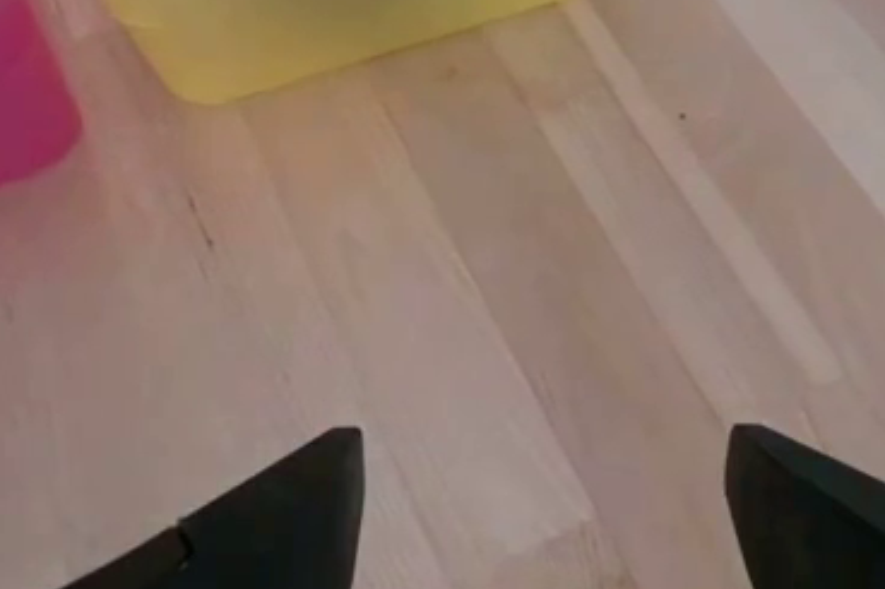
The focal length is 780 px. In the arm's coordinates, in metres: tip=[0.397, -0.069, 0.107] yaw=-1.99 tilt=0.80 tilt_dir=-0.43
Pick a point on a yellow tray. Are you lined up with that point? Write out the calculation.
Yellow tray: pixel (275, 8)
Spot straight below the gripper: (515, 581)
Error right in the image ≈ -0.077 m
Error up in the image ≈ 0.169 m
Image right, in the arm's axes = (cos(yaw), sin(yaw)) = (cos(-1.99), sin(-1.99)) = (-0.407, -0.913)
Image up, in the arm's axes = (-sin(yaw), cos(yaw)) = (0.913, -0.407)
Move = error right × image right + error up × image up = -0.077 × (-0.407, -0.913) + 0.169 × (0.913, -0.407) = (0.186, 0.002) m
New position = tip + move = (0.397, -0.069) + (0.186, 0.002) = (0.583, -0.067) m
Distance to move = √(0.186² + 0.002²) = 0.186 m
Lined up (within 0.02 m)? 0.186 ≥ 0.02, so no
